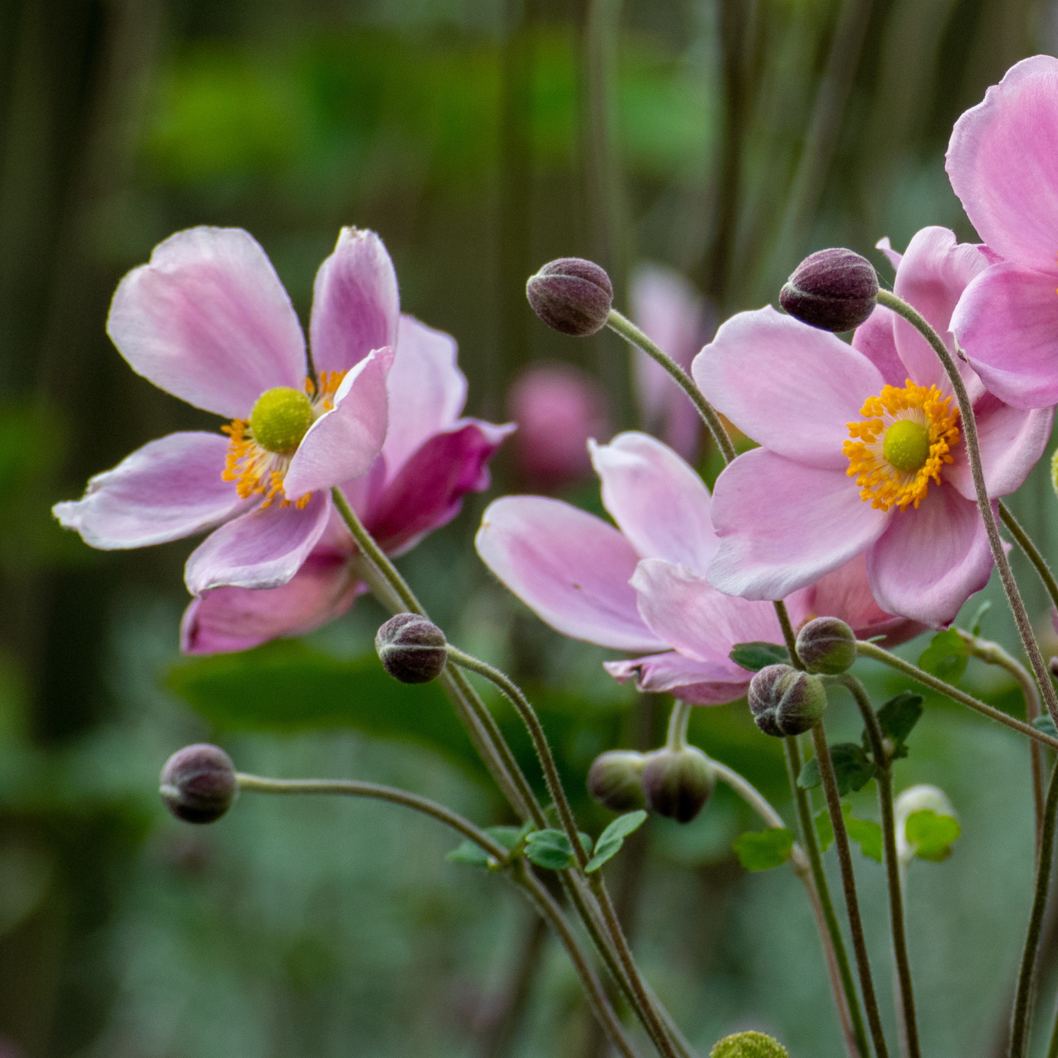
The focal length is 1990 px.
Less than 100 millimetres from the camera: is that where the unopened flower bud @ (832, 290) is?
no
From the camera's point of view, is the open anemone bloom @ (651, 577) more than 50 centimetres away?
no
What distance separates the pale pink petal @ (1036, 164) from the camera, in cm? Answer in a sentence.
The pale pink petal @ (1036, 164) has a depth from the camera of 32.1 centimetres.
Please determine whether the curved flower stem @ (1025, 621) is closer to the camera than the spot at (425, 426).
yes
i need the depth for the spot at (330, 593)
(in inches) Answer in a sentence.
The spot at (330, 593) sits 15.1 inches from the camera.
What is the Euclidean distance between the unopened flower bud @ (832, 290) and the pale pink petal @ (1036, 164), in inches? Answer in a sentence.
The Euclidean distance from the unopened flower bud @ (832, 290) to the pale pink petal @ (1036, 164) measures 1.8 inches.
